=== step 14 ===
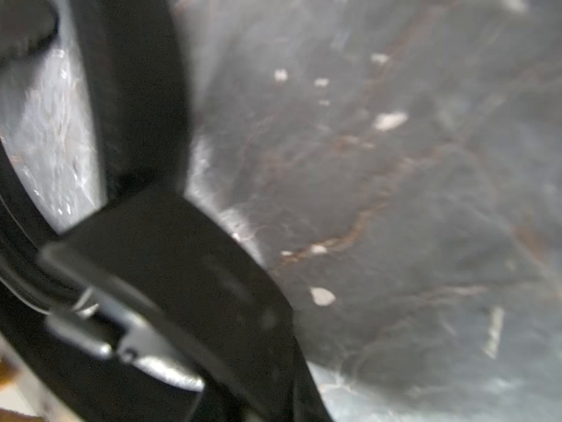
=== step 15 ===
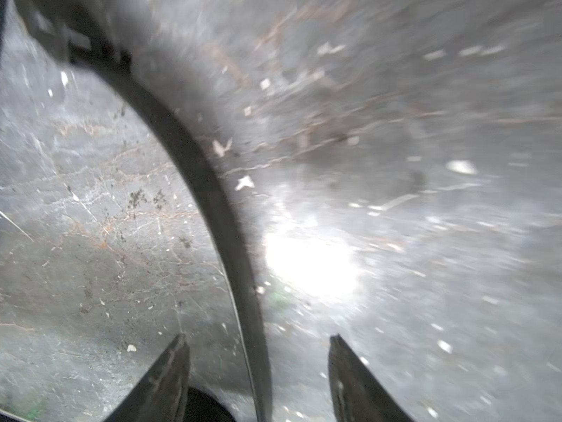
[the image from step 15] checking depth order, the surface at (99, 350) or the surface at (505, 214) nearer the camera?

surface at (505, 214)

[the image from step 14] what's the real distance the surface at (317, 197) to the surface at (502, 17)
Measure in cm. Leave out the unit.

5.2

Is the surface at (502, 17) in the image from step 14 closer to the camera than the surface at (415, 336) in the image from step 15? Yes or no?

Yes.

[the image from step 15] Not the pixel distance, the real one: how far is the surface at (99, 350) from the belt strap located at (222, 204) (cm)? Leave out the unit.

21.3

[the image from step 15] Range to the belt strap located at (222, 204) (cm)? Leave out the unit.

14.8

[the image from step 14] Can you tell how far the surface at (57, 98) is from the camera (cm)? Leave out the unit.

11.0

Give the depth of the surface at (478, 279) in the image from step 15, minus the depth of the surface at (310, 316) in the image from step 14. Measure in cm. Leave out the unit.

4.8

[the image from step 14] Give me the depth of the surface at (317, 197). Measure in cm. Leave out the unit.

7.6

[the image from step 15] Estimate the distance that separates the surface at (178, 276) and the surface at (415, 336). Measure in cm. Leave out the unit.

16.6

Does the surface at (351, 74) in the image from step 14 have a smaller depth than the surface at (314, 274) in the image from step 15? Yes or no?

Yes.

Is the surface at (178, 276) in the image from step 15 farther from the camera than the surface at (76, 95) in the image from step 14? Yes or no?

Yes.

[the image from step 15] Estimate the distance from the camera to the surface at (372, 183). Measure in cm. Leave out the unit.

13.0

